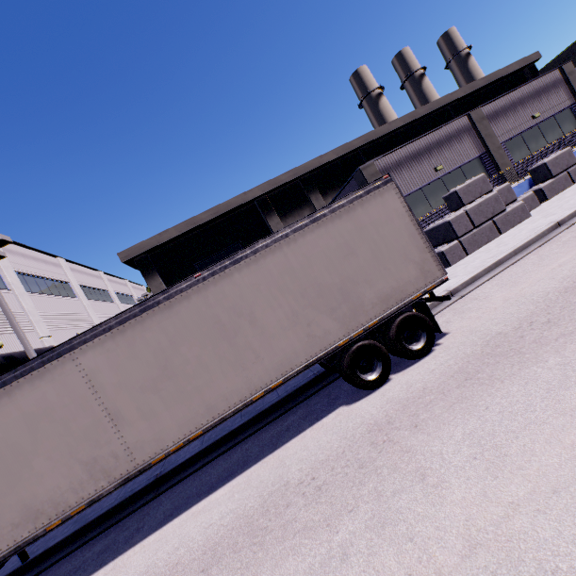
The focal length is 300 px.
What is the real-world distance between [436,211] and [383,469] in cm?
1453

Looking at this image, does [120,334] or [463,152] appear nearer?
[120,334]

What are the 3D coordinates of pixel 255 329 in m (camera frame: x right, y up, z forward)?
(-0.68, -0.85, 6.20)

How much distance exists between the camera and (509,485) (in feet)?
10.1

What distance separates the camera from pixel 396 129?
26.0 meters

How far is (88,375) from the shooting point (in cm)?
561

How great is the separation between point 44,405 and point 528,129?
26.6 m

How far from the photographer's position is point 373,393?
647 cm

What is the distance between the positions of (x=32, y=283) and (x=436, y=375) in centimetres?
2601

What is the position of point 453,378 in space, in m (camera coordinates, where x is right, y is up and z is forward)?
(2.98, -1.63, 5.40)

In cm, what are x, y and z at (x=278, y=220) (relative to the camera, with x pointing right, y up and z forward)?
(-73, 533, 2378)

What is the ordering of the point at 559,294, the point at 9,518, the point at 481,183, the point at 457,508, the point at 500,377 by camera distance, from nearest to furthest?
1. the point at 457,508
2. the point at 500,377
3. the point at 9,518
4. the point at 559,294
5. the point at 481,183

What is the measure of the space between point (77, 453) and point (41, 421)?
34.4 inches

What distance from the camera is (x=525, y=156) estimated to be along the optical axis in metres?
18.8

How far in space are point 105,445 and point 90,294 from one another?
28.8 meters

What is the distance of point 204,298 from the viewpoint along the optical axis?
6.09 metres

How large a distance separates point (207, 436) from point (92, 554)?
10.8 ft

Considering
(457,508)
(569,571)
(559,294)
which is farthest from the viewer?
(559,294)

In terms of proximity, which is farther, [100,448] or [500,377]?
[100,448]

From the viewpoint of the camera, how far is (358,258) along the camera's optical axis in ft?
22.0

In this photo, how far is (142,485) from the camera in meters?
7.81

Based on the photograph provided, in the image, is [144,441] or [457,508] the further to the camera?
[144,441]

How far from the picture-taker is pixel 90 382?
561 centimetres
